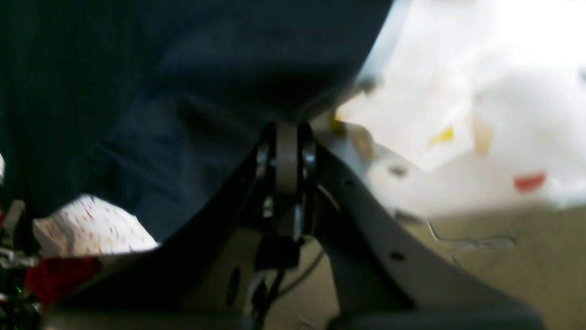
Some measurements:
What's the depth of point <584, 50> in this frame in cm? Round it. Say it as you would aloud.
Answer: six centimetres
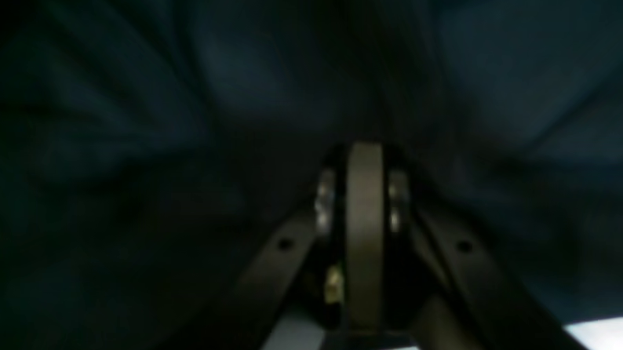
What's the depth of point <504, 56> in this frame in cm? Round it. Say it as you would aloud.
Answer: thirteen centimetres
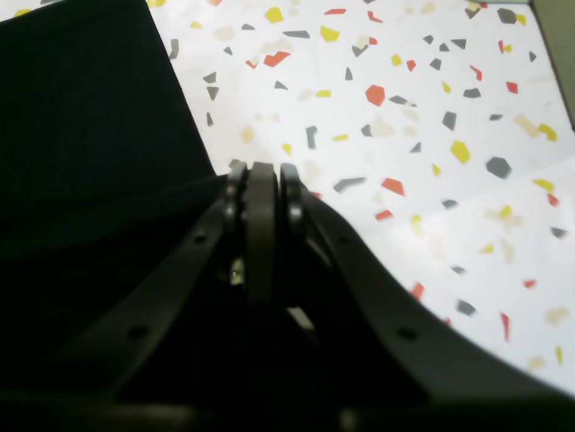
What's the depth of point <327, 51> in this frame in cm? Round it. Say it as you would aloud.
Answer: twenty-one centimetres
